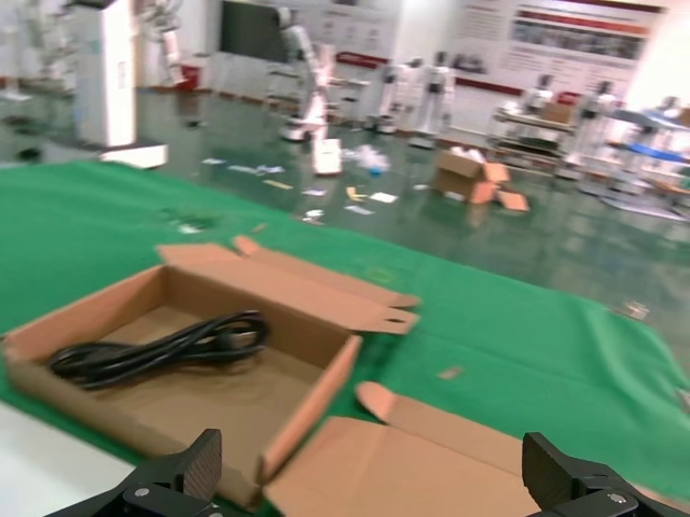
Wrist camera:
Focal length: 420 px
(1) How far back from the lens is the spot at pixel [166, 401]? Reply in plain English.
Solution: Looks like 366 mm.
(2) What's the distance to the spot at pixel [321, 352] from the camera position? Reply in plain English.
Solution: Around 444 mm.
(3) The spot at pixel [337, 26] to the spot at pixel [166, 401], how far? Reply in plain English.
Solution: About 6998 mm, straight-line.
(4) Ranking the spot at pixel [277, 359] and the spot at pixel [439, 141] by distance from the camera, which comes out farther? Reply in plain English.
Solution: The spot at pixel [439, 141] sits farther back.
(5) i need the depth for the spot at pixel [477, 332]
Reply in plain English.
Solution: 571 mm from the camera.
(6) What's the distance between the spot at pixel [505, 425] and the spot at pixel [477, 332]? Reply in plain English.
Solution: 174 mm
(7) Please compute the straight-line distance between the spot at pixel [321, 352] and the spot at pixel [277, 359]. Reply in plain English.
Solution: 48 mm
